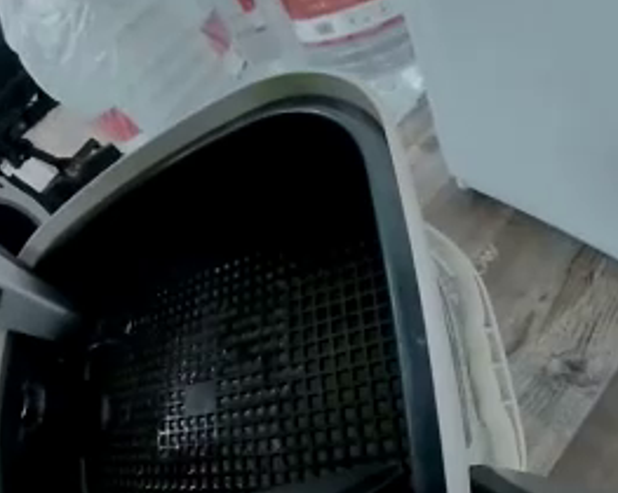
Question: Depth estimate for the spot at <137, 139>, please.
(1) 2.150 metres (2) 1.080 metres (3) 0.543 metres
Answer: 3

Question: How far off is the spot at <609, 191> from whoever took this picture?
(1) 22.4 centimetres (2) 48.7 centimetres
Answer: 1

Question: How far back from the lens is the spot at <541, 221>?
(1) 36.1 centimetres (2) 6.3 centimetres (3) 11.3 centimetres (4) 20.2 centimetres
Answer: 1

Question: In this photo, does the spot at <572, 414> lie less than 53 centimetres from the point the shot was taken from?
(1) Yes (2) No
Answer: 1

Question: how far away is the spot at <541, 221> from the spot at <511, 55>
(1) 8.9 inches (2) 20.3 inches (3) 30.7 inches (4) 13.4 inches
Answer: 1

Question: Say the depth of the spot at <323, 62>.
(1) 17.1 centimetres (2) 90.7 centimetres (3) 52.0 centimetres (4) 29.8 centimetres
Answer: 3

